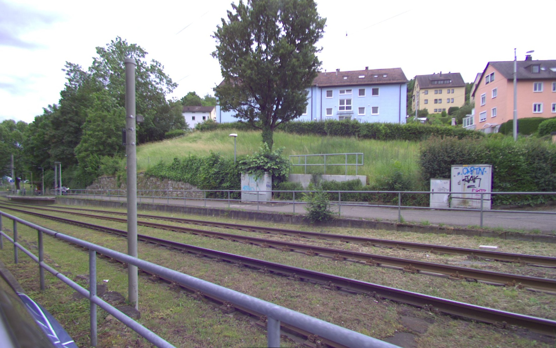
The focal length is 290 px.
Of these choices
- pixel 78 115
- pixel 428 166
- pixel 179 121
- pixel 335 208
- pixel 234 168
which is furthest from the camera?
pixel 179 121

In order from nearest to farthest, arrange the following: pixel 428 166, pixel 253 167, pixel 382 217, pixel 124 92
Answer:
pixel 124 92 < pixel 382 217 < pixel 428 166 < pixel 253 167

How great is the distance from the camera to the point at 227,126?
42.0 meters

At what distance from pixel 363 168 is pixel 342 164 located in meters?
1.03

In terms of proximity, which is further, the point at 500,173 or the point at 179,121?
the point at 179,121

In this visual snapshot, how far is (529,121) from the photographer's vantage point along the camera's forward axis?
35165mm

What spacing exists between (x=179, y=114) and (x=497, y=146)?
53.4 meters

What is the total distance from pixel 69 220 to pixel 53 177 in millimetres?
41923

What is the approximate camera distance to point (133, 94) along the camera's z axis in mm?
3429

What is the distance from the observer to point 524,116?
3977cm

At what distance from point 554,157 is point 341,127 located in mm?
24282

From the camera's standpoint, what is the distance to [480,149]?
9.57 meters

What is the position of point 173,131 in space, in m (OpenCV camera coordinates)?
(-16.91, -6.74, 48.74)

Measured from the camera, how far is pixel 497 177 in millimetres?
9374

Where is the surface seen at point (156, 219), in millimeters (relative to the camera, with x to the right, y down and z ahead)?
(-5465, 2126, 13498)

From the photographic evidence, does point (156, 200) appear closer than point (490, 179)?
No

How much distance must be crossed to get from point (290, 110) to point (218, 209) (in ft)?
36.7

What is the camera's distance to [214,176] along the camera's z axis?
18.7 metres

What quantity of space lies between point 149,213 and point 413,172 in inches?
518

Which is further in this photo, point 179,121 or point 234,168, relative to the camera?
point 179,121

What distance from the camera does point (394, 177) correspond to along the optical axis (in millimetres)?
11363

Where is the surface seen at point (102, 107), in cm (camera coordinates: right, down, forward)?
(-2259, -838, 3808)

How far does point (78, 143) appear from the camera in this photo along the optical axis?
36.9 meters
